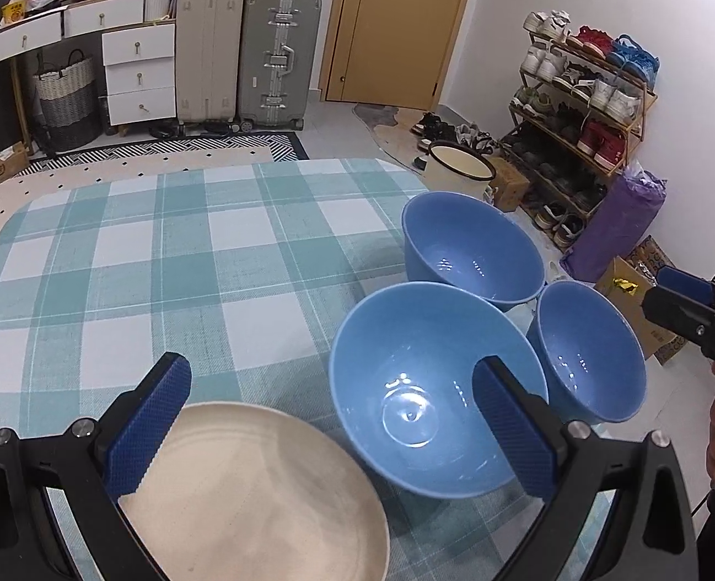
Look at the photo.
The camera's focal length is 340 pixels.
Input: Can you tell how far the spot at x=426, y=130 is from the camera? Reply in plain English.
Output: I'd estimate 2.07 m.
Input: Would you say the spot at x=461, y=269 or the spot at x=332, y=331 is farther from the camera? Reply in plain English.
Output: the spot at x=461, y=269
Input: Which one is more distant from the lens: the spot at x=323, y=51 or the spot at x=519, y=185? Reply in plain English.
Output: The spot at x=323, y=51 lies farther out.
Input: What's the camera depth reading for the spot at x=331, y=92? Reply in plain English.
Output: It's 2.22 m away.
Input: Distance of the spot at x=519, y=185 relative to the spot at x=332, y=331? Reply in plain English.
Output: approx 1.66 m
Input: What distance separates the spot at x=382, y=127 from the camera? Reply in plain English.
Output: Its depth is about 2.15 m.
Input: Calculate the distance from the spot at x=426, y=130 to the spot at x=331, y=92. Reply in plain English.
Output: Close to 0.79 m.
